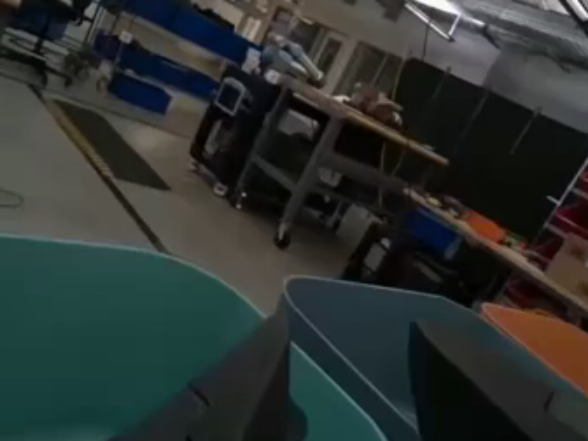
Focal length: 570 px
(1) The surface at (296, 191) and the surface at (511, 161): distance in cm? Use a full sentence.
Solution: The Euclidean distance from the surface at (296, 191) to the surface at (511, 161) measures 202cm.
(2) The surface at (261, 160) and the surface at (375, 273): distance in cm? Use a full sentence.
Solution: The Euclidean distance from the surface at (261, 160) to the surface at (375, 273) measures 139cm.
(3) The surface at (335, 132) and the surface at (86, 48): distance in cm? Use a full sentence.
Solution: The Euclidean distance from the surface at (335, 132) to the surface at (86, 48) measures 306cm.
(4) how far behind the surface at (233, 237), depth-wise, is the surface at (261, 160) in cm? Use a full sentence.
Solution: The distance from the camera to the surface at (261, 160) exceeds that to the surface at (233, 237) by 66cm.
(5) Give me the range from the camera to the surface at (296, 191). I need it in cm. Use a full sentence.
Solution: The z-distance from the camera to the surface at (296, 191) is 397cm.
(6) How far does the surface at (511, 161) lie from the point of view of this shot in cm? Use a full sentence.
Solution: The z-distance from the camera to the surface at (511, 161) is 477cm.
(7) Give the depth of the surface at (86, 48) relative to the camera. I need it in cm. Use a full sentence.
Solution: In camera coordinates, the surface at (86, 48) has a depth of 559cm.
(8) How far back from the lens is the surface at (335, 132) in cm? Use a full sentence.
Solution: Measured from the camera, the surface at (335, 132) is 385cm away.
